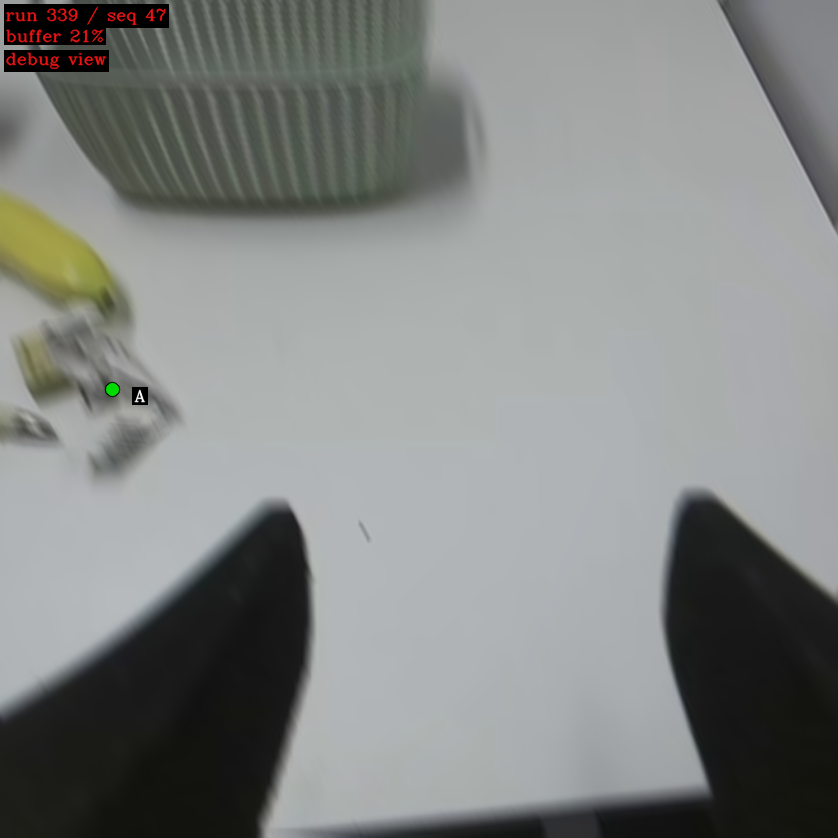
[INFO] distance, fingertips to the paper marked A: 34.9 cm
